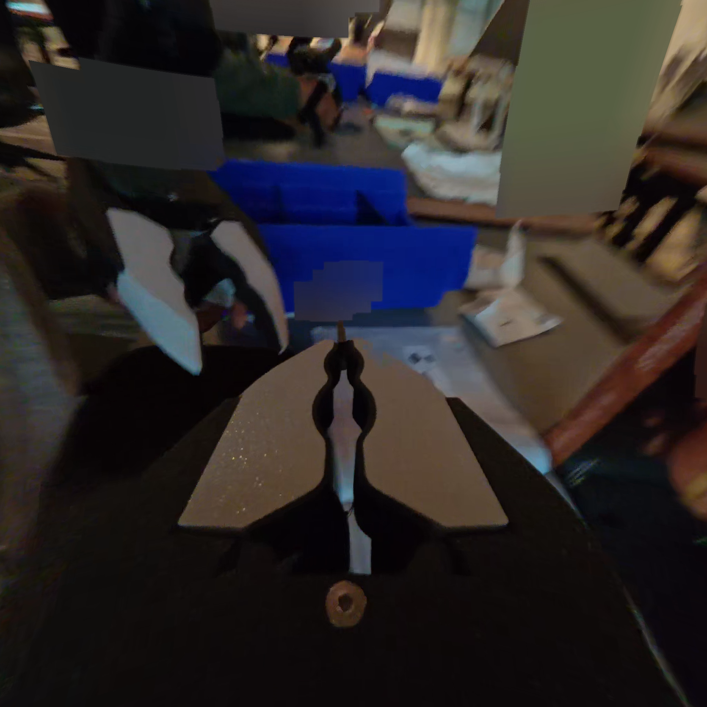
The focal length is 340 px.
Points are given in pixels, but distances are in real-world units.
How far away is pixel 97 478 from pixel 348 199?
1.486ft

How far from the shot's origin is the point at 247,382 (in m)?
0.289

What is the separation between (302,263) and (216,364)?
126mm

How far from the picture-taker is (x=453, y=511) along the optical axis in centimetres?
6.5

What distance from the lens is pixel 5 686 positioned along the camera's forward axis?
0.149 meters

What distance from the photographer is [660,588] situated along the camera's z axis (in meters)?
0.201

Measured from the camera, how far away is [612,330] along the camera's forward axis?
1.545 feet

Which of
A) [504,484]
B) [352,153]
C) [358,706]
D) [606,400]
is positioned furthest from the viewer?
[352,153]

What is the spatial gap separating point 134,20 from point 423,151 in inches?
25.98

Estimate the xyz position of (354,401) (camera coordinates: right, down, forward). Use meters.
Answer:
(0.000, 0.015, 0.105)

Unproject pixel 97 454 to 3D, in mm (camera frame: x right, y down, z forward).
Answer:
(-173, 69, 224)

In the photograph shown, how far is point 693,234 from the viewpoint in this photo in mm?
2124

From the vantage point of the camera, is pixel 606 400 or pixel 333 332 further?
pixel 333 332

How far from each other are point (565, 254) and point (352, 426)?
1.888 feet

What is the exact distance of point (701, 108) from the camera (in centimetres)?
231.8

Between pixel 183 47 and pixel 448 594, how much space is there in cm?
23.1

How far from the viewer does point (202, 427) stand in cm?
8.3

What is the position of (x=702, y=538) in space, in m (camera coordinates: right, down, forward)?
(0.188, 0.101, 0.183)

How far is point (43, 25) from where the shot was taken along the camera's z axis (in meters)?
1.997

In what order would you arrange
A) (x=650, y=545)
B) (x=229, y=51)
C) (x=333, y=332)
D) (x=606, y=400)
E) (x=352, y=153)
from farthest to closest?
1. (x=352, y=153)
2. (x=229, y=51)
3. (x=333, y=332)
4. (x=606, y=400)
5. (x=650, y=545)

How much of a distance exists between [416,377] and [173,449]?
0.067m

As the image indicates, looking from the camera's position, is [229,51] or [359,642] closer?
[359,642]

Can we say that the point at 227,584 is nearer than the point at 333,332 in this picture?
Yes
